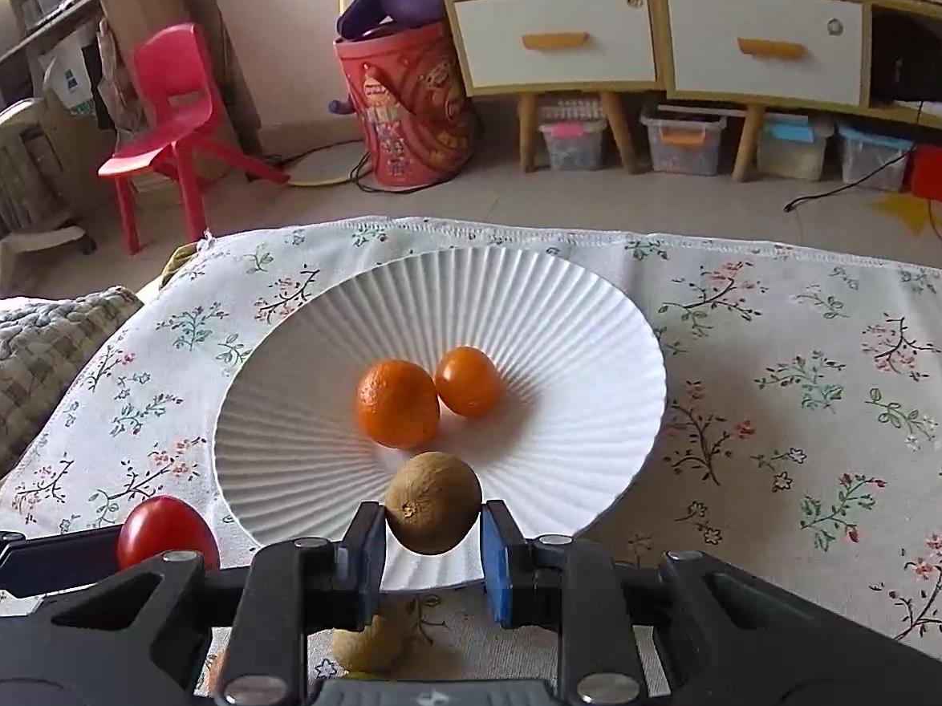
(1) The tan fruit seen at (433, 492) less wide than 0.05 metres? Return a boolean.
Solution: true
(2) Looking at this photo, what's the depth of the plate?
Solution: 0.249 metres
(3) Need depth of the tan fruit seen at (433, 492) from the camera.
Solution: 0.140 metres
